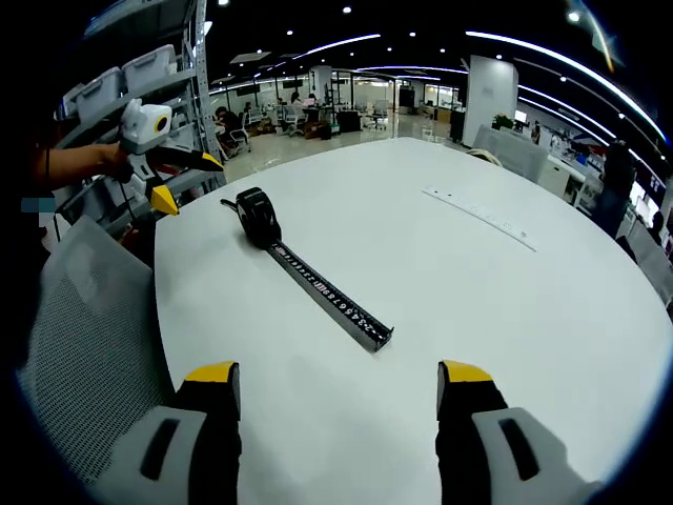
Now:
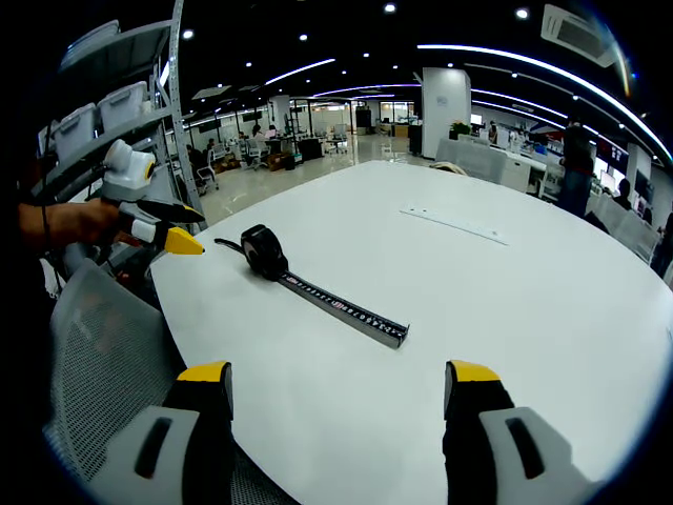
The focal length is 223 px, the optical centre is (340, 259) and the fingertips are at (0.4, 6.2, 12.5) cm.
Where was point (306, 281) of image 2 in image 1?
[294, 254]
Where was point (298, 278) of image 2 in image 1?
[287, 249]
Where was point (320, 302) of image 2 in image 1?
[303, 280]
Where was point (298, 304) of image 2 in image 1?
[281, 279]
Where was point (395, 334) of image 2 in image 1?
[375, 336]
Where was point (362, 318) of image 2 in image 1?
[342, 307]
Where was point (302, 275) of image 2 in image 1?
[294, 246]
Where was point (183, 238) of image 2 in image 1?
[161, 197]
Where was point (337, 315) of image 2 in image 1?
[316, 298]
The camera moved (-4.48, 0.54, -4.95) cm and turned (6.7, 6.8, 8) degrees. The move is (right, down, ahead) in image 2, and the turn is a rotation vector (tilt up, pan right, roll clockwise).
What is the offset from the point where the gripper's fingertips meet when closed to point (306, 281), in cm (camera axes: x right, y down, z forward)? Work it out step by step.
Same point in image 1: (294, 254)
Lens distortion: small
Corrected for the turn = (294, 254) rotated by (-6.7, -6.8, -8) degrees = (267, 289)
Shift in x = 267 - 306 = -39 px
Pixels from centre = 267 - 340 = -73 px
Depth = (focal length · move right - pixels from centre · move ahead) / shift = (223 · (-4.48) - (-73) · (-4.95)) / (-39) = (-999.04 - 361.35) / (-39) = -1360.39 / (-39) = 34.9 cm
Right of the camera = (x - centre x) · depth / focal length = (306 - 340) · 34.9 / 223 = -5.3 cm
Down from the camera = (y - centre y) · depth / focal length = (281 - 259) · 34.9 / 223 = 3.4 cm
From the fingertips = (right, down, depth) - fingertips = (-5.3, 3.4, 34.9) - (0.4, 6.2, 12.5) = (-5.7, -2.8, 22.4) cm
Would the fingertips close on that exact spot? no
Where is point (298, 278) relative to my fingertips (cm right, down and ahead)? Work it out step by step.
Same point in image 1: (287, 249)
Lens distortion: small
Corrected for the turn = (287, 249) rotated by (-6.7, -6.8, -8) degrees = (259, 285)
Shift in x = 259 - 298 = -39 px
Pixels from centre = 259 - 340 = -81 px
Depth = (focal length · move right - pixels from centre · move ahead) / shift = (223 · (-4.48) - (-81) · (-4.95)) / (-39) = (-999.04 - 400.95) / (-39) = -1399.99 / (-39) = 35.9 cm
Right of the camera = (x - centre x) · depth / focal length = (298 - 340) · 35.9 / 223 = -6.8 cm
Down from the camera = (y - centre y) · depth / focal length = (278 - 259) · 35.9 / 223 = 3.1 cm
From the fingertips = (right, down, depth) - fingertips = (-6.8, 3.1, 35.9) - (0.4, 6.2, 12.5) = (-7.2, -3.1, 23.4) cm
Would the fingertips close on that exact spot? no
